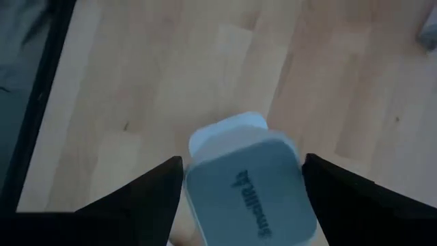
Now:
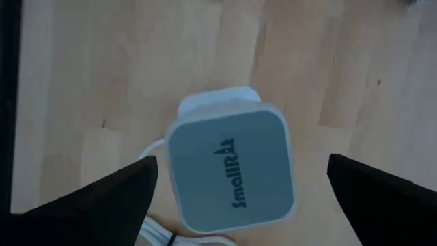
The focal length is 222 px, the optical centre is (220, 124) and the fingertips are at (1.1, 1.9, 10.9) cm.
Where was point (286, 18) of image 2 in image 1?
[312, 50]
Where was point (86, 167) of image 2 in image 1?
[101, 170]
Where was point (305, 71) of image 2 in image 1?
[325, 102]
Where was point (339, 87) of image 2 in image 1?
[357, 120]
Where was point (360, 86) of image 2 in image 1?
[379, 122]
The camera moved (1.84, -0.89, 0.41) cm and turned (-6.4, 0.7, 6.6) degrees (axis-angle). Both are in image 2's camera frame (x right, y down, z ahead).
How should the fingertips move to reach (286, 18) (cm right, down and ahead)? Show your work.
Match in image 1: (312, 50)
Lens distortion: small
Without the rotation = (312, 50) rotated by (6.4, -0.7, -6.6) degrees = (302, 11)
Parallax in x = 302 - 286 = 16 px
Pixels from centre = 302 - 220 = 82 px
Depth = (focal length * move right - pixels from centre * move ahead) / parallax = (222 * 1.84 - 82 * 0.41) / 16 = (408.48 - 33.62) / 16 = 374.86 / 16 = 23.4 cm
Right of the camera = (x - centre x) * depth / focal length = (286 - 220) * 23.4 / 222 = 7.0 cm
Down from the camera = (y - centre y) * depth / focal length = (18 - 124) * 23.4 / 222 = -11.2 cm
Offset = (right, down, depth) - fingertips = (7.0, -11.2, 23.4) - (1.1, 1.9, 10.9) = (5.9, -13.1, 12.5) cm
Between the fingers? no
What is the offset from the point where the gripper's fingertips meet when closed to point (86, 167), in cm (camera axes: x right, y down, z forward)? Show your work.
Match in image 1: (101, 170)
Lens distortion: small
Without the rotation = (101, 170) rotated by (6.4, -0.7, -6.6) degrees = (105, 158)
Parallax in x = 105 - 86 = 19 px
Pixels from centre = 105 - 220 = -115 px
Depth = (focal length * move right - pixels from centre * move ahead) / parallax = (222 * 1.84 - (-115) * 0.41) / 19 = (408.48 - (-47.15)) / 19 = 455.63 / 19 = 24.0 cm
Right of the camera: about -14.7 cm
Down from the camera: about 4.7 cm
Offset = (right, down, depth) - fingertips = (-14.7, 4.7, 24.0) - (1.1, 1.9, 10.9) = (-15.8, 2.8, 13.1) cm
Between the fingers? no
